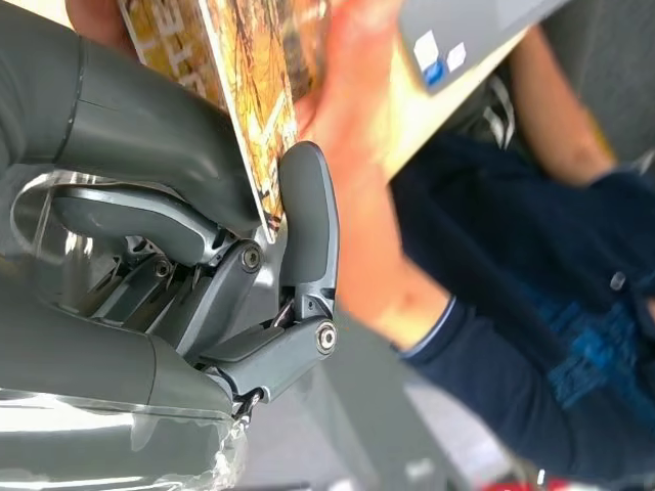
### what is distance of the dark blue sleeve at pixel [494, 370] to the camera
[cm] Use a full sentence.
From where the picture was taken, the dark blue sleeve at pixel [494, 370] is about 39.8 centimeters away.

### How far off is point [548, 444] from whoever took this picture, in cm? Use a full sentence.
Seen from the camera, point [548, 444] lies at a depth of 40.7 centimeters.

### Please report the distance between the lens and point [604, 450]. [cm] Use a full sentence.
From the viewpoint of this photo, point [604, 450] is 40.7 centimeters away.

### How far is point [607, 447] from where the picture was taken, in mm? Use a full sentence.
Measured from the camera, point [607, 447] is 408 millimeters away.

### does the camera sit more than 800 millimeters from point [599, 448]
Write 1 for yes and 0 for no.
0

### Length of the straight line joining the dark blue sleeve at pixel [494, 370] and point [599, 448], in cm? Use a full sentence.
Measured in 3D, the distance from the dark blue sleeve at pixel [494, 370] to point [599, 448] is 11.8 centimeters.

